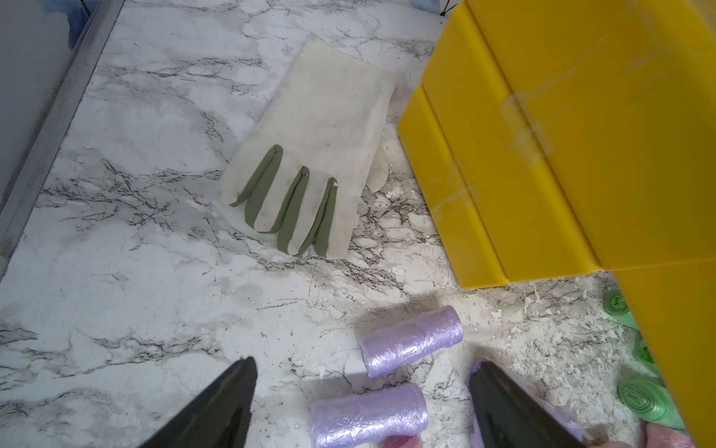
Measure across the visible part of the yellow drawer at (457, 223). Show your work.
Actual size: about 19.7 cm
Edge pixels: (407, 107), (485, 286)
Apparent size = sqrt((485 - 407)^2 + (286 - 107)^2) = 195 px
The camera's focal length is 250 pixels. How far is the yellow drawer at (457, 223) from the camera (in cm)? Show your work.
Depth = focal length * actual size / apparent size = 250 * 19.7 / 195 = 25.3 cm
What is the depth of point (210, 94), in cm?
29.2
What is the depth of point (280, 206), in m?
0.266
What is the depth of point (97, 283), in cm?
22.6
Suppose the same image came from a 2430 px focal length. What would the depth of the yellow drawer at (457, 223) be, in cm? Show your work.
Depth = focal length * actual size / apparent size = 2430 * 19.7 / 195 = 245.5 cm
